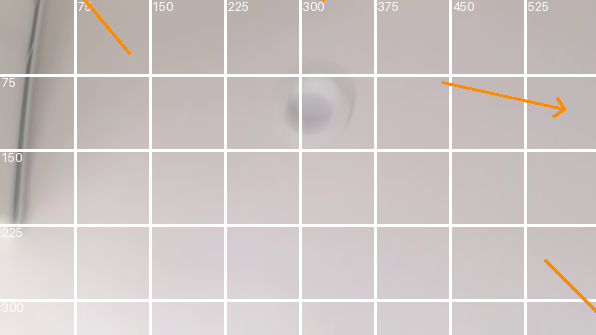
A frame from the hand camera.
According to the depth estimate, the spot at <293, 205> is 82 cm from the camera.
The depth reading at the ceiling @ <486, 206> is 79 cm.
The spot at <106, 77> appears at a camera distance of 89 cm.
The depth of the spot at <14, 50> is 85 cm.
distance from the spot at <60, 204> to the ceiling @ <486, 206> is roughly 42 cm
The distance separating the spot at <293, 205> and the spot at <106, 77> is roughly 25 cm.
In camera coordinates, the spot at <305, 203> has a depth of 82 cm.
